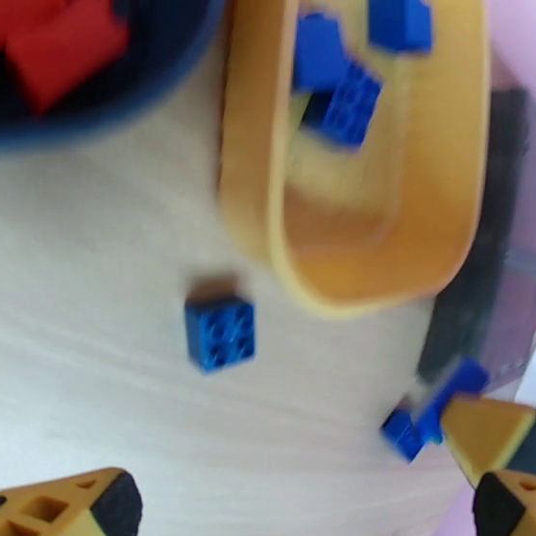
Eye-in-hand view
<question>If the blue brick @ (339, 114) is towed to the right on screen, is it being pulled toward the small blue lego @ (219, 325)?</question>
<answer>No</answer>
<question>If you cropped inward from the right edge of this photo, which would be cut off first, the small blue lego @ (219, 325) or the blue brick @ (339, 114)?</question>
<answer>The blue brick</answer>
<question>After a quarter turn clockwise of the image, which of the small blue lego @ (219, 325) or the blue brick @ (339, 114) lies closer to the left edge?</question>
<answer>The small blue lego</answer>
